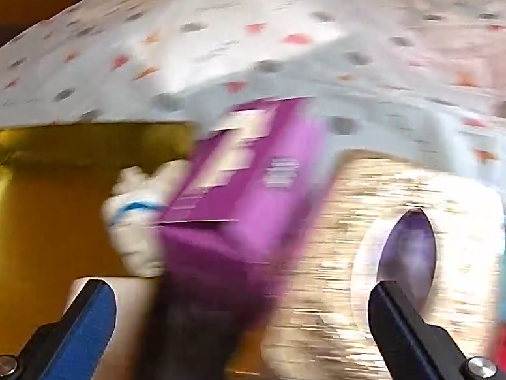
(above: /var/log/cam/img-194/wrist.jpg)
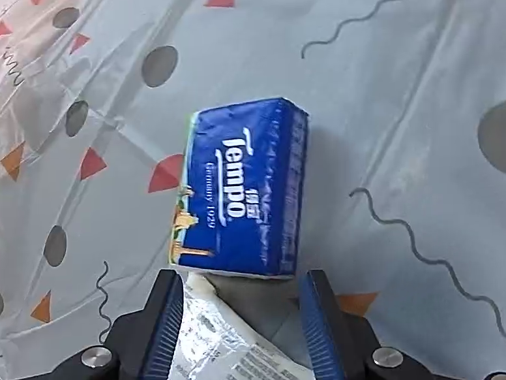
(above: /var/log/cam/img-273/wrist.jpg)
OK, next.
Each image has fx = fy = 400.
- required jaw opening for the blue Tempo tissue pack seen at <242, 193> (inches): 2.1
